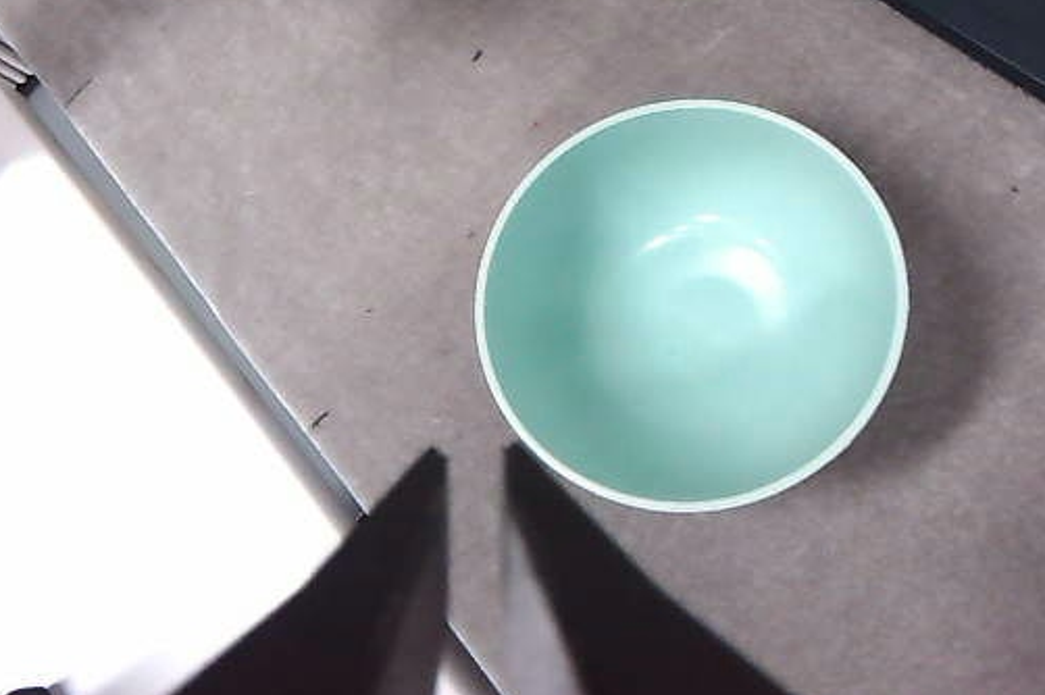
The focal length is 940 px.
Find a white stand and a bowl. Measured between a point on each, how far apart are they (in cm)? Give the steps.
White stand: at (61, 444), depth ≈ 39.9 cm
Bowl: at (694, 304), depth ≈ 31.7 cm
Difference across the image ≈ 25.7 cm
Depth difference = 39.9 - 31.7 = 8.2 cm
Total distance = √(difference across the image² + depth difference²) = √(25.7² + 8.2²) = 27.0 cm
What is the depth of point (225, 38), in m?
0.44
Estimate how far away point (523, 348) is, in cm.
29.4
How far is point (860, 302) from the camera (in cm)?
26.5
